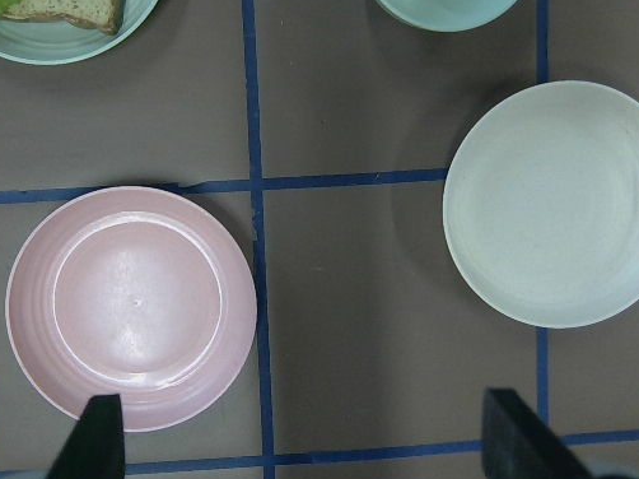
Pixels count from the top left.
Give the horizontal offset in the image from the fingertips to the plate at pixel x=550, y=200.
A: right: 9.2 inches
B: left: 9.2 inches
A

How far away from the viewer does the plate at pixel x=550, y=200 sit?
A: 33.5 inches
B: 57.5 inches
C: 19.5 inches
C

Up or down relative to the camera picture to get the arm pointing at the plate at pixel x=550, y=200?
A: down
B: up
B

